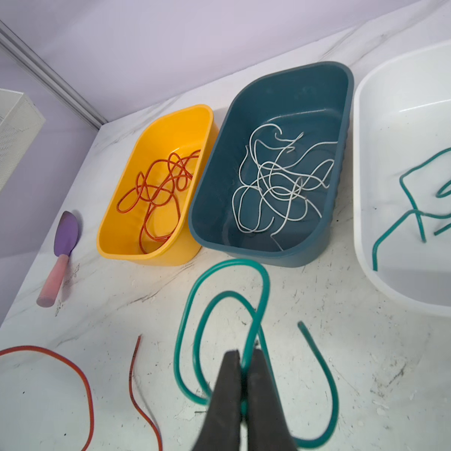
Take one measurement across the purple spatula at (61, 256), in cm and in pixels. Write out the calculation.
Physical size ≈ 19.2 cm
Endpoints: (47, 306), (73, 214)
Size in the image = √((73 − 47)² + (306 − 214)²) = 96 px
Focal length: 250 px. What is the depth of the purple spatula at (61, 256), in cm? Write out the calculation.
Depth = focal length × physical size / size in the image = 250 × 19.2 / 96 = 50.0 cm
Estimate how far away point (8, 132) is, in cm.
45.5
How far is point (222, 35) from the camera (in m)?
0.497
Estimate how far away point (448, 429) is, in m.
0.179
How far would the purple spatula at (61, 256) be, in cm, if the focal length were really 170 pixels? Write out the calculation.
Depth = focal length × physical size / size in the image = 170 × 19.2 / 96 = 34.0 cm
